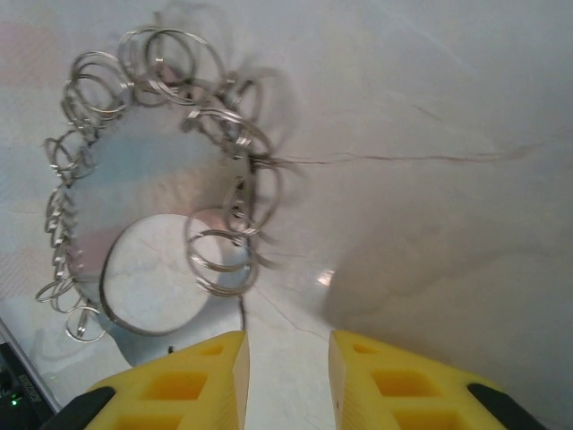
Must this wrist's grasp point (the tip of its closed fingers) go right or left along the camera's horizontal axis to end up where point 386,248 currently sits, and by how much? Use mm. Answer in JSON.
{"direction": "right", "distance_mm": 24}

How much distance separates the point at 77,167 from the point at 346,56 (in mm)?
164

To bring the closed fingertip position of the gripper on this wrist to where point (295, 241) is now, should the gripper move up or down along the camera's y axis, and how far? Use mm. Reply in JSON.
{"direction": "up", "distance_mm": 28}

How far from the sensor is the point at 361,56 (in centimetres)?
8.0

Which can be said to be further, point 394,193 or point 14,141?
point 14,141

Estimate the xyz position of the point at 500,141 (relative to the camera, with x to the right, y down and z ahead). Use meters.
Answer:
(0.041, -0.014, 0.066)

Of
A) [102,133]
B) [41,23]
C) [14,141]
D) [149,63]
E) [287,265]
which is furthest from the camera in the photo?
[14,141]

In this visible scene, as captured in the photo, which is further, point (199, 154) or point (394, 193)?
point (199, 154)

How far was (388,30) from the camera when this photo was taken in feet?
0.247

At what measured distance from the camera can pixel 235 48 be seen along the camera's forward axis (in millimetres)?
103

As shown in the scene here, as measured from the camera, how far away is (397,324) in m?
0.087

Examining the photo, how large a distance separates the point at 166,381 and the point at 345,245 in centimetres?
5.2

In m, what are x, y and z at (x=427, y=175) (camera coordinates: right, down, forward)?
(0.031, -0.009, 0.076)

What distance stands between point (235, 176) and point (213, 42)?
42 mm

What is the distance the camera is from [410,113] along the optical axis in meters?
0.076

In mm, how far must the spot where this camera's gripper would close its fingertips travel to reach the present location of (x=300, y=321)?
15

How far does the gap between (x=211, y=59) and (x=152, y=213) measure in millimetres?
70

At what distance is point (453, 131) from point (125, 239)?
0.151 meters

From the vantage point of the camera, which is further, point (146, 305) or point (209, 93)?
point (146, 305)

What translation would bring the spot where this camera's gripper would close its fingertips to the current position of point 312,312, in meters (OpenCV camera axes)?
(0.007, -0.007, 0.010)

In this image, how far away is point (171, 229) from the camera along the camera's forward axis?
5.60 inches

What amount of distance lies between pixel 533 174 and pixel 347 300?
0.052 m

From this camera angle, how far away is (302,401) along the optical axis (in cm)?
11.3

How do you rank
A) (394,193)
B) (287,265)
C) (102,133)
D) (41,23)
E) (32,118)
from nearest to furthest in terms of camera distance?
(394,193)
(287,265)
(102,133)
(41,23)
(32,118)

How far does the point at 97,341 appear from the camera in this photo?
0.723 ft

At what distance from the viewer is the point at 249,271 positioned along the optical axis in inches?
4.62

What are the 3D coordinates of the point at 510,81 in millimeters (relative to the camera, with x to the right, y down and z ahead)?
(42, -24, 63)
